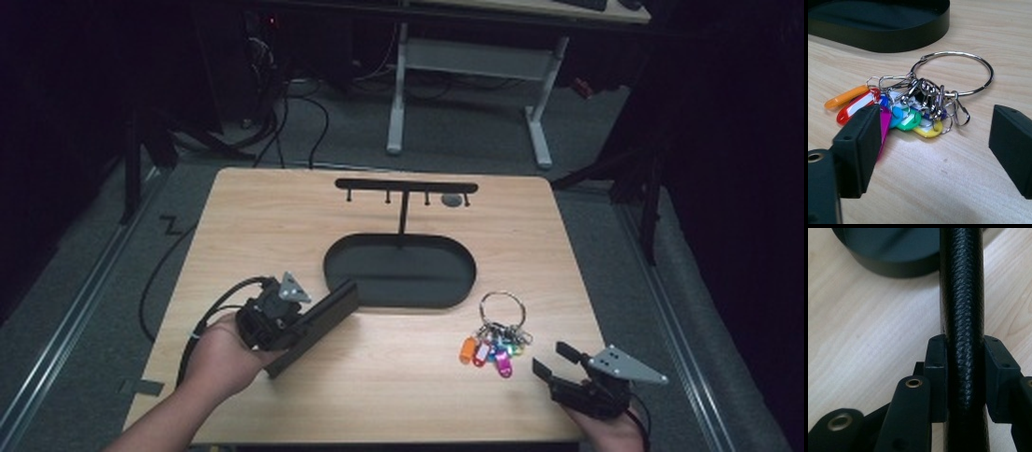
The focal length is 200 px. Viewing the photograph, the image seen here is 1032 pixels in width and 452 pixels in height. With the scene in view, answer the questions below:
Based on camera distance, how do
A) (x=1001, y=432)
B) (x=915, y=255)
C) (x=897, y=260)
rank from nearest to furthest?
(x=1001, y=432) < (x=897, y=260) < (x=915, y=255)

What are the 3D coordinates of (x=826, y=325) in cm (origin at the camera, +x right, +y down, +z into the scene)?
(-9.5, -1.5, 21.9)

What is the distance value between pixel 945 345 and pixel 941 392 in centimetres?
2.6

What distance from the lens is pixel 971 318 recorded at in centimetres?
9.4

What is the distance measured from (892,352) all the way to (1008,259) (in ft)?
0.50

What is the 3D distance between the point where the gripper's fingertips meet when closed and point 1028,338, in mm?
106

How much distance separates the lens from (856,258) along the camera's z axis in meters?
0.22

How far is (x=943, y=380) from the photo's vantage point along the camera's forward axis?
0.08 meters

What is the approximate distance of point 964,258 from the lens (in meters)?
0.10

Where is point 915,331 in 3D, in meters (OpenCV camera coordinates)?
(-0.004, -0.009, 0.202)

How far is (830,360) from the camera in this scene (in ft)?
0.69

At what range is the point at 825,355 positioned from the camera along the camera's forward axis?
21.2 cm

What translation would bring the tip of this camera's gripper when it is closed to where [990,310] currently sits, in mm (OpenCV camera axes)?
(47, -37, 82)

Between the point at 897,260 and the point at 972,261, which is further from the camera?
the point at 897,260

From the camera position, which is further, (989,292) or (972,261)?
(989,292)

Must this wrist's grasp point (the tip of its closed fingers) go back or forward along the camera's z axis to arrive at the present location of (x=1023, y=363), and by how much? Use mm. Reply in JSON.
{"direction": "forward", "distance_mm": 66}

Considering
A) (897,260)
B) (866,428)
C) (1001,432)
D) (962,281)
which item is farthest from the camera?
(897,260)

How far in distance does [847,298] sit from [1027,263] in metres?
0.19

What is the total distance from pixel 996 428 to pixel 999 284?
138mm

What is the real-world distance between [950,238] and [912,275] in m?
0.11

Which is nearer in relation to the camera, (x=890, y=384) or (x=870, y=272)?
(x=890, y=384)

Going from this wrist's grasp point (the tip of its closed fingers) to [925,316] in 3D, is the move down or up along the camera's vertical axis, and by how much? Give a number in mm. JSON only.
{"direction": "up", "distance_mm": 30}

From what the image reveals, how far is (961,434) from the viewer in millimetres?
84

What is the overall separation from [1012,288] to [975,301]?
0.404ft

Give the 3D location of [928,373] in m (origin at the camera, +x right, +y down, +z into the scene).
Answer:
(0.004, 0.013, 0.078)

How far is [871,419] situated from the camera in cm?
6.7

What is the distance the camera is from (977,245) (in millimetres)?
103
